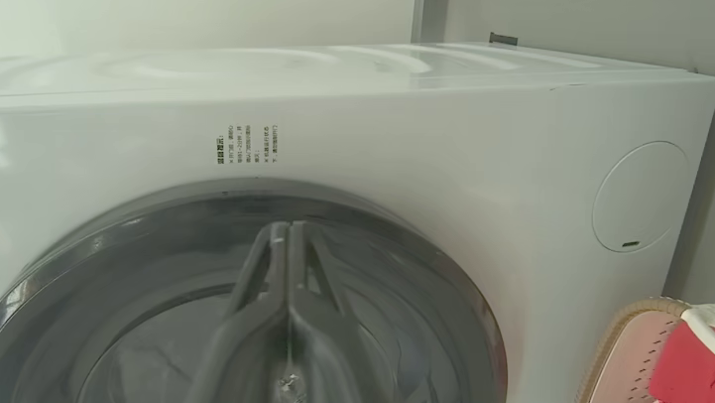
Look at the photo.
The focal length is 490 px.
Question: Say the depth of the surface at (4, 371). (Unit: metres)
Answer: 0.353

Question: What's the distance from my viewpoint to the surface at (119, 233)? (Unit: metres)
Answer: 0.346

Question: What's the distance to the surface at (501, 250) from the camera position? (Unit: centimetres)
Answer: 47.7

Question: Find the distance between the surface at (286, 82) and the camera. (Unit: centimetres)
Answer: 42.0

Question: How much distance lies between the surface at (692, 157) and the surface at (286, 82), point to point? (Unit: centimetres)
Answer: 39.5

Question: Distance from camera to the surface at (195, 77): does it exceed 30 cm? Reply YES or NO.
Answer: YES

